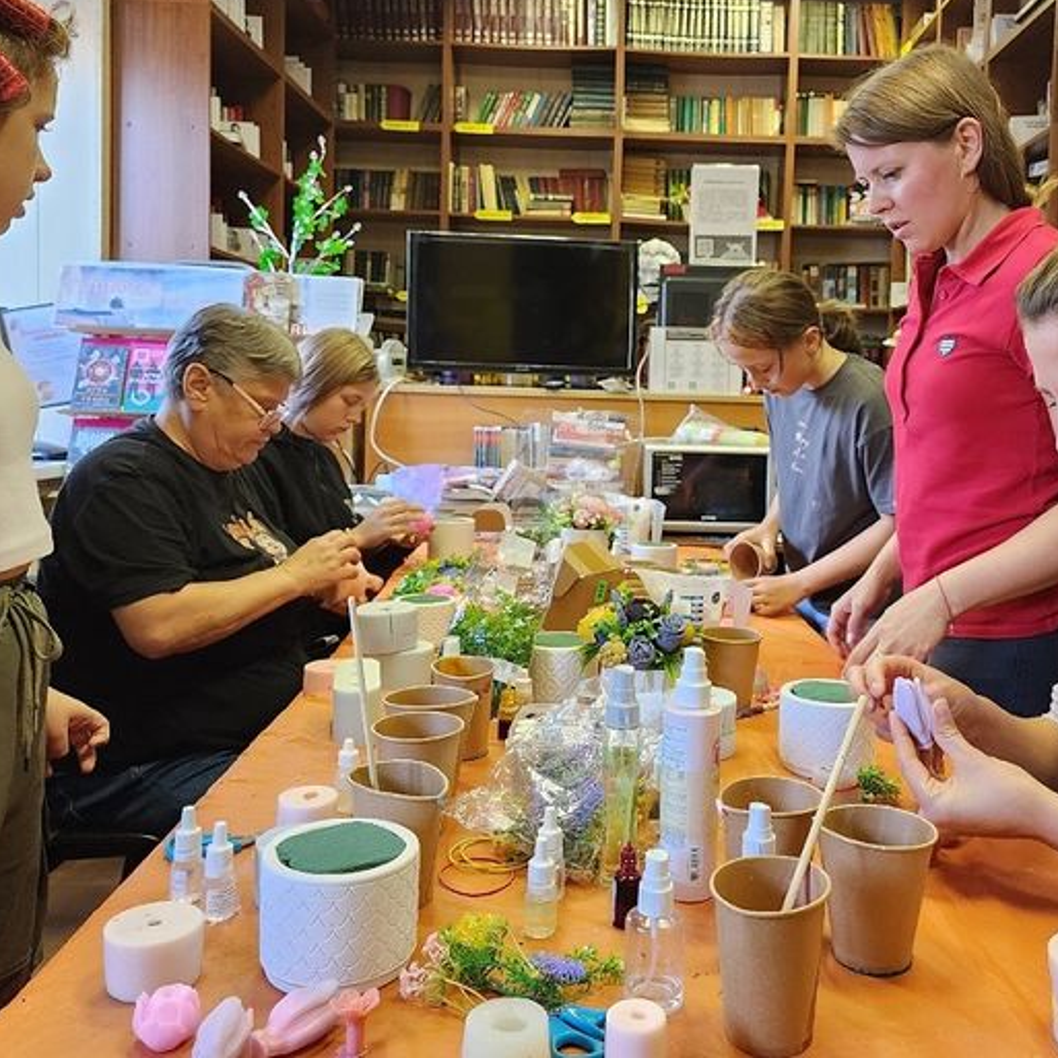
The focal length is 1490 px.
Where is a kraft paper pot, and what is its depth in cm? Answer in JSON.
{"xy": [875, 883], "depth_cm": 108.5}
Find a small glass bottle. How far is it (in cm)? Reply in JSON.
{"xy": [654, 939], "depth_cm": 106.3}
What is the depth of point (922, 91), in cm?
179.1
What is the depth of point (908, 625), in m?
1.62
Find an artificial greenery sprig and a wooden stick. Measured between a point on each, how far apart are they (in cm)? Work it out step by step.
Artificial greenery sprig: pixel (500, 968), depth ≈ 106.7 cm
Wooden stick: pixel (823, 805), depth ≈ 104.7 cm
Difference in the image plane ≈ 25.9 cm
Depth difference = 106.7 − 104.7 = 2.0 cm
Total distance = √(difference in the image plane² + depth difference²) = √(25.9² + 2.0²) = 26.0 cm
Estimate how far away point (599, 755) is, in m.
1.31
